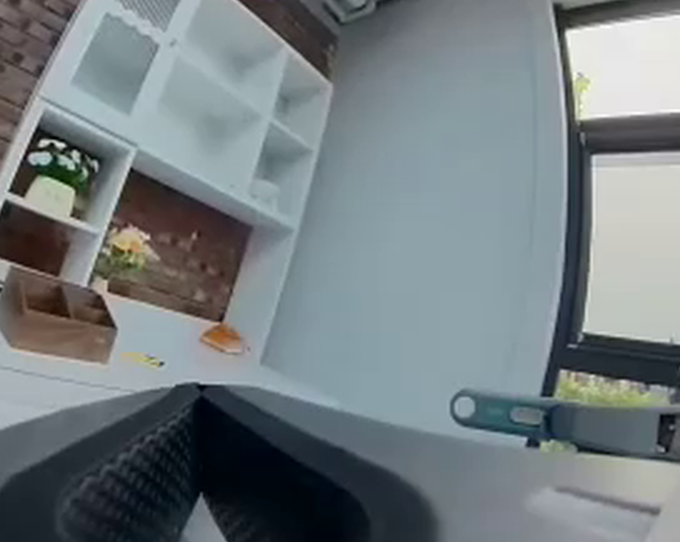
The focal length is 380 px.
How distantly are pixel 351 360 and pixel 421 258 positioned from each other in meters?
0.482

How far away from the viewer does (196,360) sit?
101.5 cm

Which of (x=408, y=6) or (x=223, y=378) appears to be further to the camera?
(x=408, y=6)

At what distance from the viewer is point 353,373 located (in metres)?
1.554

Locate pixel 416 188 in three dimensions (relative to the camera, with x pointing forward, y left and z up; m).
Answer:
(1.609, -0.323, 0.332)

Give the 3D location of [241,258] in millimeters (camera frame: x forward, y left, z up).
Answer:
(1652, 430, 50)

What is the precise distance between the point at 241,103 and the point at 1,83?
80.2cm

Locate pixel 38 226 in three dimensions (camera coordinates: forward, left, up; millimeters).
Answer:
(907, 912, 113)

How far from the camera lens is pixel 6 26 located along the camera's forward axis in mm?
683

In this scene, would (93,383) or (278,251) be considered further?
(278,251)

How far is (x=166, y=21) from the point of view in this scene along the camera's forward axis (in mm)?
858

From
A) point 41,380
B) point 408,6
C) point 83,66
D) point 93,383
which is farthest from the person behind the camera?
point 408,6

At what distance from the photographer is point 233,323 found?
4.858 feet

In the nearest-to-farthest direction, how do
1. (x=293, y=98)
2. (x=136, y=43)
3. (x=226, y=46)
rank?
1. (x=136, y=43)
2. (x=226, y=46)
3. (x=293, y=98)

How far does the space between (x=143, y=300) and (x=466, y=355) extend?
3.781 feet

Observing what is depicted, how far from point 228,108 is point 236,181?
27.4cm

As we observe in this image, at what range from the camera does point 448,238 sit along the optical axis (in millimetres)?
1490

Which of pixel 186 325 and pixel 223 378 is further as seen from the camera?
pixel 186 325

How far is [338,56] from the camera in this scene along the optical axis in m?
2.045

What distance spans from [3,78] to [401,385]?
1.713 metres

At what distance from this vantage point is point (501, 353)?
1299 mm

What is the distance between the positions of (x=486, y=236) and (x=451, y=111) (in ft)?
1.886

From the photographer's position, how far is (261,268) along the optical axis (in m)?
1.480
